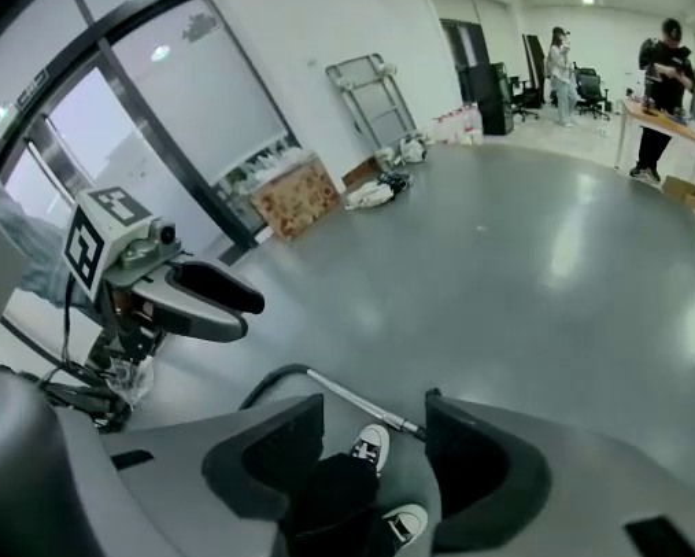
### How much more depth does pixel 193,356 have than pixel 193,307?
Compared with pixel 193,307, pixel 193,356 is farther from the lens by 116.7 centimetres.

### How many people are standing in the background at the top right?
Two

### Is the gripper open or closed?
The gripper at the bottom of the view is open.

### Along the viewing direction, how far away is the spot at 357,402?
Seen from the camera, the spot at 357,402 lies at a depth of 61.5 centimetres.

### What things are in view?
Gripper jaws, a hose with a metal tube, shoes, glass doors, people, chairs, a table, boxes

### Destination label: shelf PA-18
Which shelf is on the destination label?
PA-18

